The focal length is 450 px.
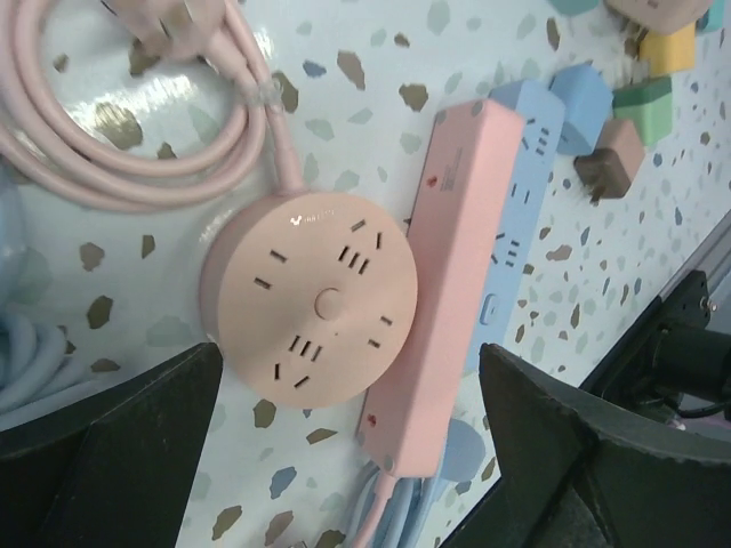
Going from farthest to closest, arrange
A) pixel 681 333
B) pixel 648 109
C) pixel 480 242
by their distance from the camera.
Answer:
pixel 681 333
pixel 648 109
pixel 480 242

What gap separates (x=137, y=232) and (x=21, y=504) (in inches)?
5.37

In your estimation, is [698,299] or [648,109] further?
[698,299]

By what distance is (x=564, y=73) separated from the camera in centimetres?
29.4

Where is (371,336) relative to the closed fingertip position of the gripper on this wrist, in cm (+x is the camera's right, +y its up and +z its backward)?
(0.8, -0.4, -7.0)

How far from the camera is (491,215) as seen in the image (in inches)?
9.07

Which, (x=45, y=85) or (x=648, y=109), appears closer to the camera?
(x=45, y=85)

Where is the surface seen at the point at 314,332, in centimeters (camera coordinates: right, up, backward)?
(-2.6, -2.5, -20.0)

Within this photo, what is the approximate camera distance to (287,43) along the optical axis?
0.665ft

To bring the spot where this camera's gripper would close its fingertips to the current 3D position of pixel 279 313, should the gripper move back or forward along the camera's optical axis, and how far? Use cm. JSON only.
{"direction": "forward", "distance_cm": 4.2}

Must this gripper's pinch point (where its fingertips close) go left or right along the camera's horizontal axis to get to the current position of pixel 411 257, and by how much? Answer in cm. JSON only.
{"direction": "right", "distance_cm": 2.8}

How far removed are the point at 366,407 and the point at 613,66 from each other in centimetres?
31.5

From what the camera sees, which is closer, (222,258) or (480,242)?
(222,258)

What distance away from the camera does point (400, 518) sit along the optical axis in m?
0.253

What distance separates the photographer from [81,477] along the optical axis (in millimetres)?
77

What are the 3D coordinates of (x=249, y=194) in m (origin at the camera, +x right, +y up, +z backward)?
(-0.057, 0.038, -0.204)

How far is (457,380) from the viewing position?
0.233 metres

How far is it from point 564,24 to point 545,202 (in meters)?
0.121

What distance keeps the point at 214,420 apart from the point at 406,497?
0.393 feet

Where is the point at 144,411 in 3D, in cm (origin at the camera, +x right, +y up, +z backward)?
(-5.0, -3.0, -9.7)

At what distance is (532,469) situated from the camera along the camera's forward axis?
0.100 metres

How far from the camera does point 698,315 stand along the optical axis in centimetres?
46.6

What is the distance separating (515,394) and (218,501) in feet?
0.576

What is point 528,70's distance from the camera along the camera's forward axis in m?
0.290

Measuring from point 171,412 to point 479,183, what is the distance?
174 millimetres

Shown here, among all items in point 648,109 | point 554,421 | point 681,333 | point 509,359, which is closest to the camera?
point 554,421

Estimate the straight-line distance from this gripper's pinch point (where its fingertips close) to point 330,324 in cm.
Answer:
5.7
